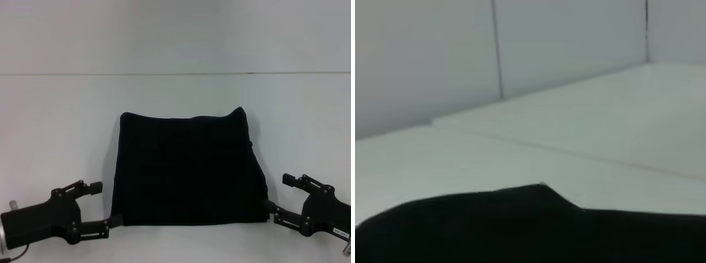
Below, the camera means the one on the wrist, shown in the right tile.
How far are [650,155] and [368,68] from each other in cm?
46.3

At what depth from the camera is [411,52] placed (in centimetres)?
91.9

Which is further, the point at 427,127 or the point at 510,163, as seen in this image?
the point at 427,127

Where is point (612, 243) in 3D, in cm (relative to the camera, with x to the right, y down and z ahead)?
(5.5, 7.6, 39.5)

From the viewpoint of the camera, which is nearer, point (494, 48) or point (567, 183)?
point (567, 183)

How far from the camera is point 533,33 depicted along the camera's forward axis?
1.07 metres

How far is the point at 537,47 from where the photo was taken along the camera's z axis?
1081 mm

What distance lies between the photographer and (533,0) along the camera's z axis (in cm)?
105.6

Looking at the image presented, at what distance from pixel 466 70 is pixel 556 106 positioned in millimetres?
169

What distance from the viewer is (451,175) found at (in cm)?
63.1

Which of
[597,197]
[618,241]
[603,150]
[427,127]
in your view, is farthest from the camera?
[427,127]

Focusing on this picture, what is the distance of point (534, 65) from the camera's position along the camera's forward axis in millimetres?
1083

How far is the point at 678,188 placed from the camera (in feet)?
1.73

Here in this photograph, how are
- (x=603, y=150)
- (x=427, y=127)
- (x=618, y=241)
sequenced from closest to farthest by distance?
(x=618, y=241) → (x=603, y=150) → (x=427, y=127)

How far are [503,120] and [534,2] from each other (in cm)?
28.3

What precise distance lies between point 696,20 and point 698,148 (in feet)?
1.98

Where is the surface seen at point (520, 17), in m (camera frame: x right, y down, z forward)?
(-0.017, -0.203, 1.045)

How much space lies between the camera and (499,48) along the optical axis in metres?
1.03

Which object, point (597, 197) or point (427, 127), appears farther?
point (427, 127)

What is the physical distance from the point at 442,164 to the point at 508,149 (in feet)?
0.29

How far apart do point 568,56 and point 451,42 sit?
0.869 ft

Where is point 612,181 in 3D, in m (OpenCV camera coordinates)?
(0.079, 0.049, 0.562)

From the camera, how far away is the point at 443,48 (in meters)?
0.96
